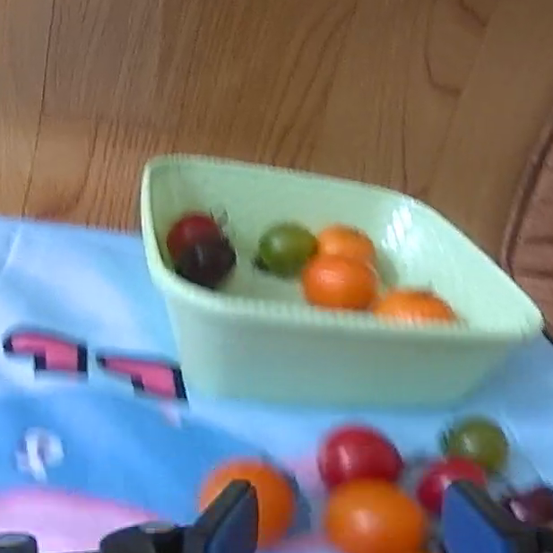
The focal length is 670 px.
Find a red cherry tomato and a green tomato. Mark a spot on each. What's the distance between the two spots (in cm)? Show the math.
Red cherry tomato: at (351, 453), depth ≈ 22.7 cm
Green tomato: at (476, 437), depth ≈ 25.6 cm
Difference across the image ≈ 4.8 cm
Depth difference = 25.6 - 22.7 = 2.9 cm
Straight-line distance = √(difference across the image² + depth difference²) = √(4.8² + 2.9²) = 5.6 cm
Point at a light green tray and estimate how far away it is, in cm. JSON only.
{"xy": [252, 341], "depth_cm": 24.0}
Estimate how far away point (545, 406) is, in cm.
33.3
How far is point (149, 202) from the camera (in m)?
0.28
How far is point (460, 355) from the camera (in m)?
0.27
